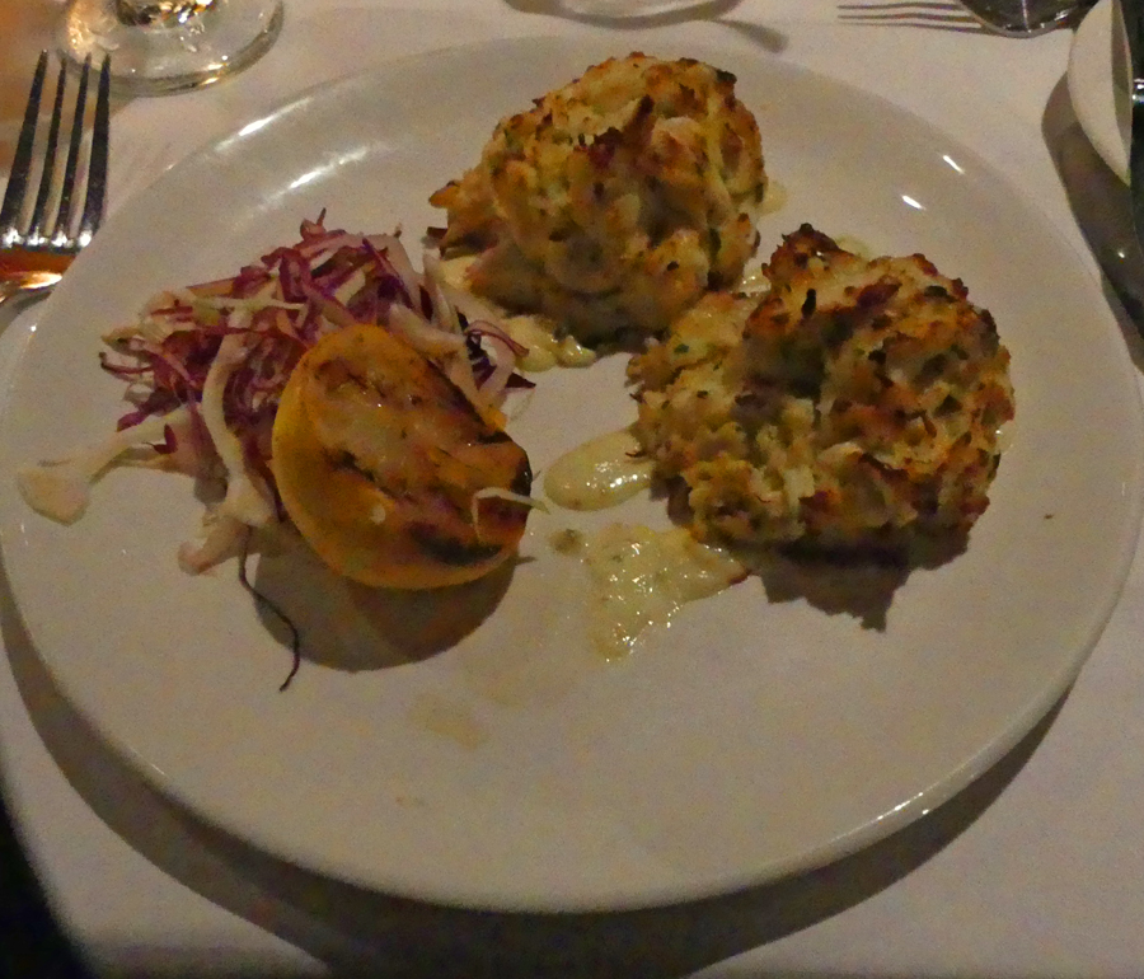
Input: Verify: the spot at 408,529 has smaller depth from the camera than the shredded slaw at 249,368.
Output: yes
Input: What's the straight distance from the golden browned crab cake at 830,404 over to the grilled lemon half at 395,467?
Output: approx. 94 mm
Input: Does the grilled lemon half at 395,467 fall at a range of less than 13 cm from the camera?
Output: no
